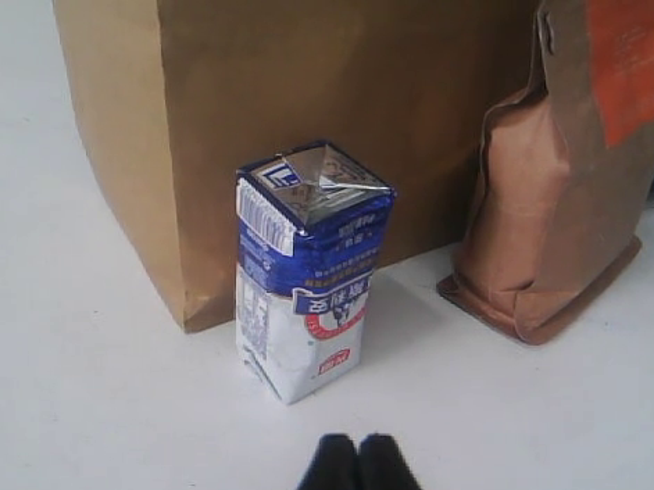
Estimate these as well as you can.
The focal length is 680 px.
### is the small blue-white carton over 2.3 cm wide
yes

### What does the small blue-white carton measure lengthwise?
10.8 cm end to end.

